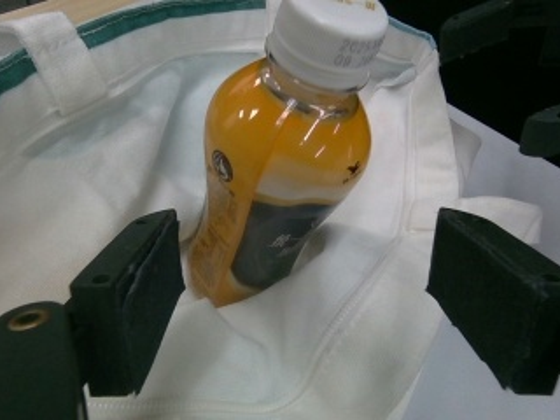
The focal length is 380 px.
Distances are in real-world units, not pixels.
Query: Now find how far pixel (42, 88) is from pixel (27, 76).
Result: 0.7 centimeters.
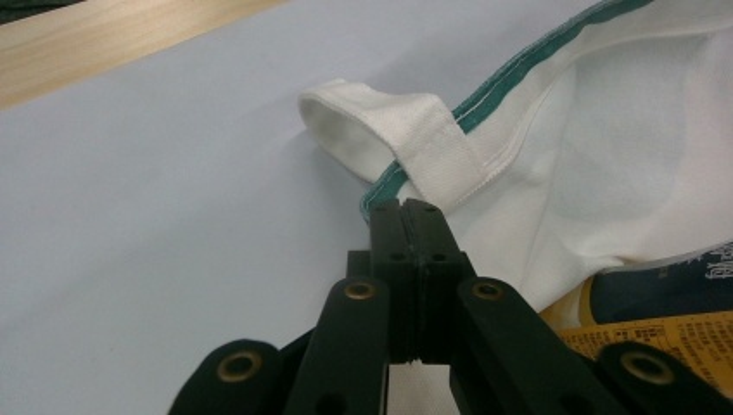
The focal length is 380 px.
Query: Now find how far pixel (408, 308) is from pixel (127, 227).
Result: 13.4 centimeters.
